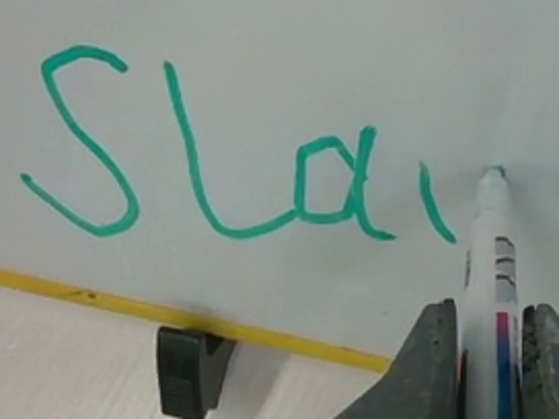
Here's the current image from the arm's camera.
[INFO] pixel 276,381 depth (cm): 29.9
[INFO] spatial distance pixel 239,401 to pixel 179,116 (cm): 10.5
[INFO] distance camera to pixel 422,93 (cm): 21.3
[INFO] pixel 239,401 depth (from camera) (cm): 29.9
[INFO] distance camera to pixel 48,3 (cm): 23.3
